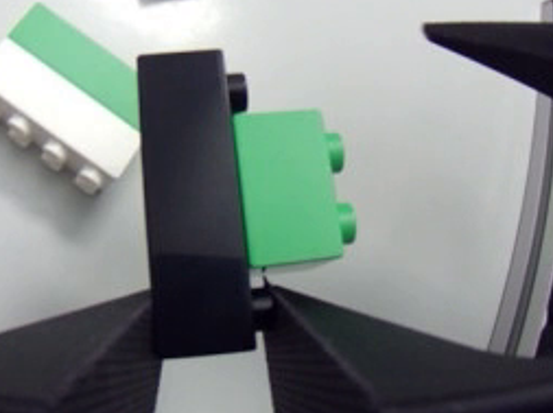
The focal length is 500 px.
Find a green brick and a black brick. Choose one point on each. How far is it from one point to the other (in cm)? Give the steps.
Green brick: at (291, 193), depth: about 10.9 cm
Black brick: at (189, 182), depth: about 11.0 cm
Difference across the image: about 2.3 cm
Depth difference = 11.0 - 10.9 = 0.1 cm
Distance = sqrt(difference across the image^2 + depth difference^2) = sqrt(2.3^2 + 0.1^2) = 2.3 cm
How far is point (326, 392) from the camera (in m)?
0.06
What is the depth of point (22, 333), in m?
0.07
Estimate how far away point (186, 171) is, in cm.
11.1
